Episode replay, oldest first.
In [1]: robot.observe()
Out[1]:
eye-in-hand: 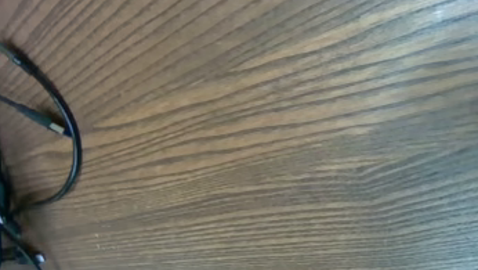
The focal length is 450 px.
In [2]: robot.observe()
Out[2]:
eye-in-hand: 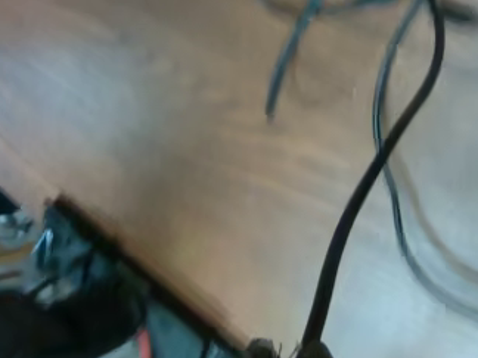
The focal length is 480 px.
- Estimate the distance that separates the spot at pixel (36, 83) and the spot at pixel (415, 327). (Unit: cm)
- 45.3 centimetres
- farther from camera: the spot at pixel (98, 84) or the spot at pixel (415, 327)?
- The spot at pixel (98, 84)
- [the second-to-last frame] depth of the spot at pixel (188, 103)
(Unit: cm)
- 29.4 centimetres
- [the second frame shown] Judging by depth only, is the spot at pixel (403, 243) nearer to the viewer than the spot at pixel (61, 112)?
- Yes
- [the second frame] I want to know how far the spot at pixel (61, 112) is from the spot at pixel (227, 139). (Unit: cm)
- 22.5 centimetres
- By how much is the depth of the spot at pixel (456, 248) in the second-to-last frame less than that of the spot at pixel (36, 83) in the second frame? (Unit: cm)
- 32.6 centimetres
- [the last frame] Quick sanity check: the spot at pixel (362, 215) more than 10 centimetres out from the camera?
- Yes
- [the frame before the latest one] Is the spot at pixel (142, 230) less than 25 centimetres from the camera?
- No
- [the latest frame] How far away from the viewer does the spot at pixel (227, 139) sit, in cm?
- 38.6 centimetres
